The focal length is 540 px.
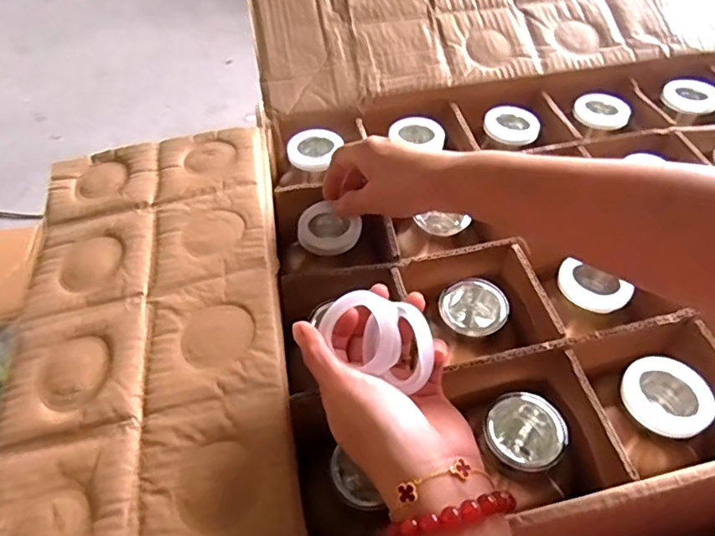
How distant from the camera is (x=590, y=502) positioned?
31.1 cm

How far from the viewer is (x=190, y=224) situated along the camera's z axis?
44.9cm

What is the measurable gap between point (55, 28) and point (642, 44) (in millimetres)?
1749

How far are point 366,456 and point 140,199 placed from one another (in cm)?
32.2

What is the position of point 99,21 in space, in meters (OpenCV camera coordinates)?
(-0.835, -0.798, 1.744)

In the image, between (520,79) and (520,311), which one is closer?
(520,311)

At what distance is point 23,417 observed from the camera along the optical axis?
34.8 cm

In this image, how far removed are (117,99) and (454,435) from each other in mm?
1420

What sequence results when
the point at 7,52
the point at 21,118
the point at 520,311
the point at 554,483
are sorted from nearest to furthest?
the point at 554,483 → the point at 520,311 → the point at 21,118 → the point at 7,52

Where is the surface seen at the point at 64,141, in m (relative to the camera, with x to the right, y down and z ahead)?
(-0.696, -0.301, 1.279)

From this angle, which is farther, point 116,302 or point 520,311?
point 520,311

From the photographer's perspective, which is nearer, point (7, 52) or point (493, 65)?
point (493, 65)

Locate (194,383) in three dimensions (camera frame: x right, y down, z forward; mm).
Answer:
(-107, 76, 352)

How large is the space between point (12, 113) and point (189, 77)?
0.462m

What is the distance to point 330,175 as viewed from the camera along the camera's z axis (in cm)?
46.9

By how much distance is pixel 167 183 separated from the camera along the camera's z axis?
0.489m

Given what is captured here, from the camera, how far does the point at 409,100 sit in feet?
1.825

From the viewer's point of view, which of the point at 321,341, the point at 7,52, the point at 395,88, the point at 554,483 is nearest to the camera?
the point at 321,341

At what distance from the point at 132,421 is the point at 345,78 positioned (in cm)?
38.8

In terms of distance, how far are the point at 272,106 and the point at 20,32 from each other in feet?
5.132

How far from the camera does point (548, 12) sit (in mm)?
606

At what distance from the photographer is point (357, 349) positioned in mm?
346

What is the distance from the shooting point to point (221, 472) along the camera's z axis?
0.312 metres
